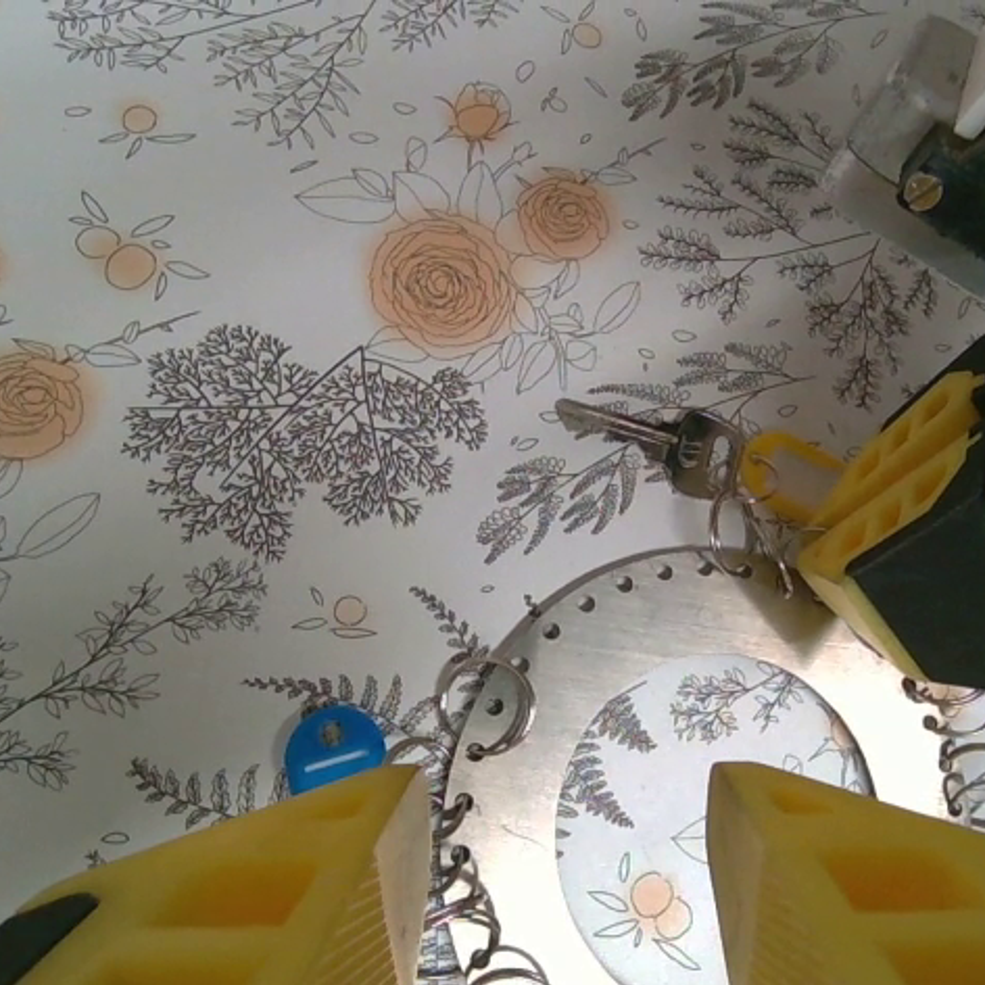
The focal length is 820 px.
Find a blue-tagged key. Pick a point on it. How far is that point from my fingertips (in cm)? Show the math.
Where the fingertips would meet: pixel (571, 799), depth ≈ 9.4 cm
Blue-tagged key: pixel (332, 746), depth ≈ 18.4 cm
Ahead = object depth - fingertip depth = 18.4 - 9.4 = 9.0 cm
Right of the fingertips ≈ -5.2 cm
Down from the fingertips ≈ 2.1 cm
Total distance = √(ahead² + right² + down²) = √(9.0² + (-5.2)² + 2.1²) = 10.6 cm
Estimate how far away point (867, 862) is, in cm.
7.1
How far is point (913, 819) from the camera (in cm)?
7.4
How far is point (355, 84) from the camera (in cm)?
22.8
